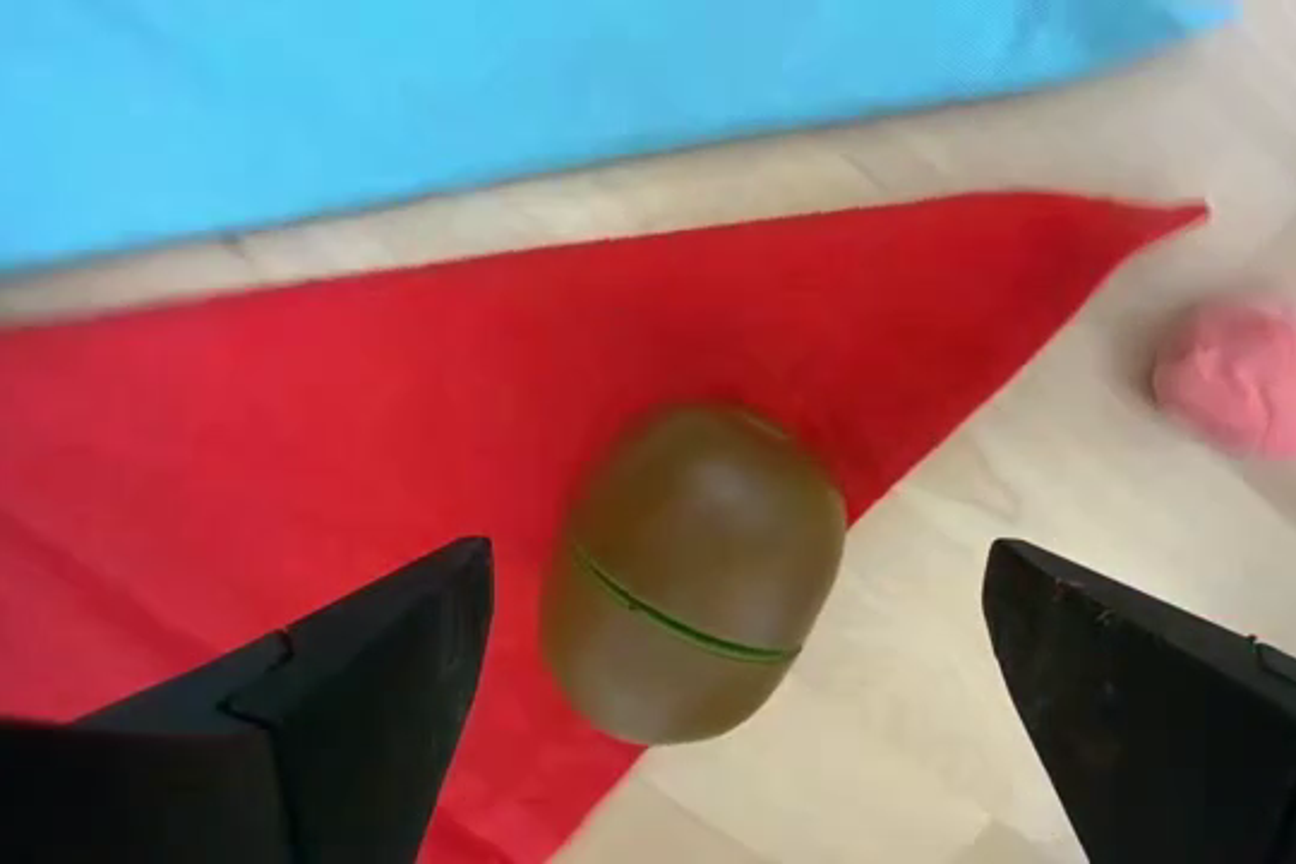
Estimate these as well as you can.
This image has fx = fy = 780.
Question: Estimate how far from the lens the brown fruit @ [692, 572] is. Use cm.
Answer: 12.3

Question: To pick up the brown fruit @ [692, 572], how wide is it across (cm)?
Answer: 4.6

